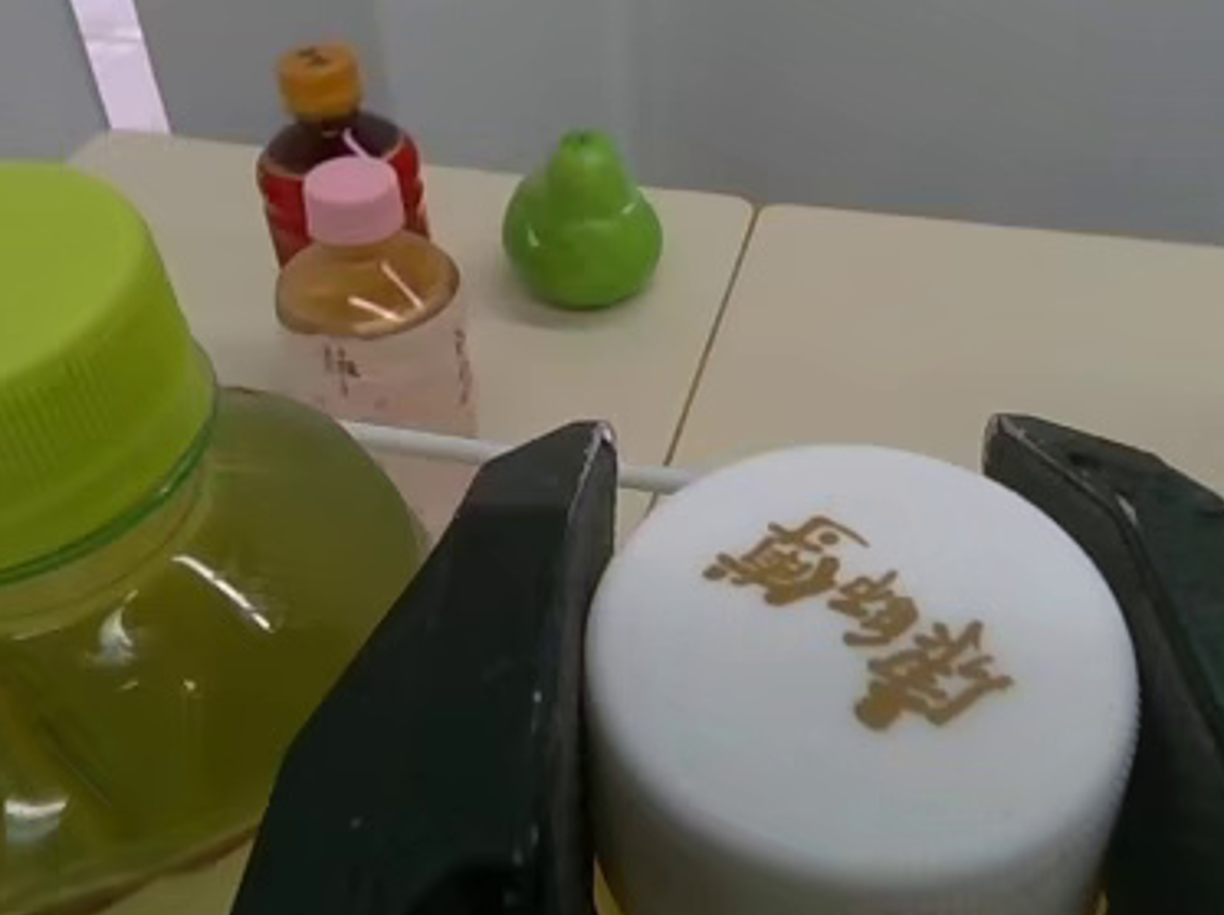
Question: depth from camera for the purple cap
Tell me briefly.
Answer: 0.400 metres or so.

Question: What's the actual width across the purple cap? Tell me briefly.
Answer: About 0.029 metres, judging by the image.

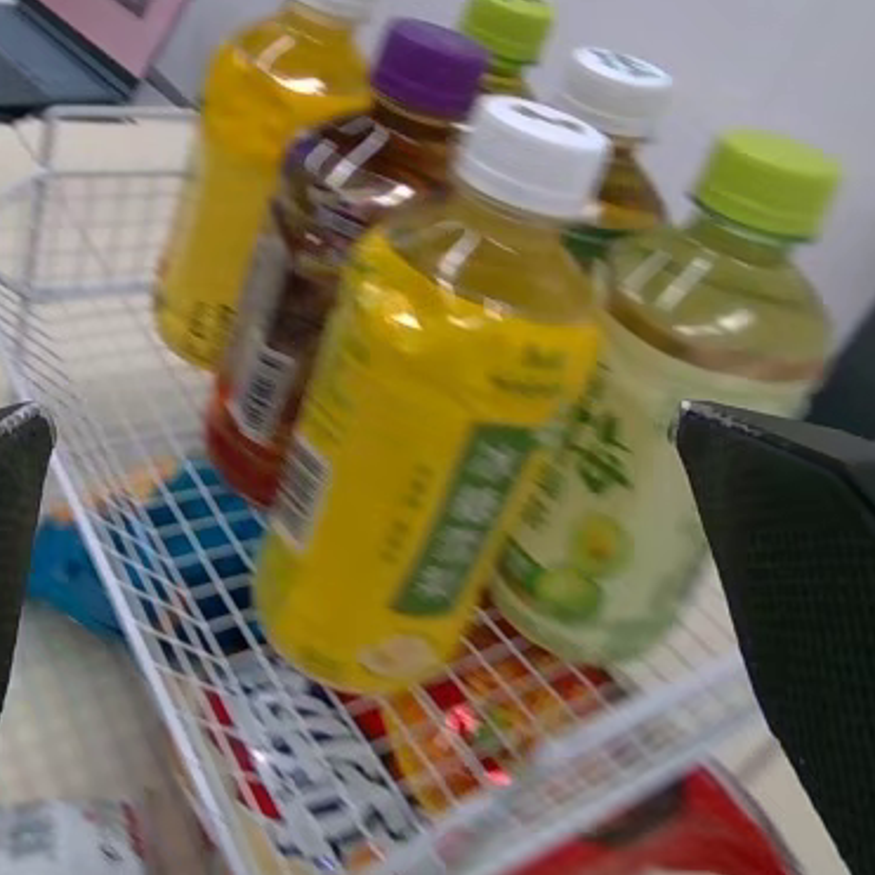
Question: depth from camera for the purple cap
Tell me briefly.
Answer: 0.247 metres or so.

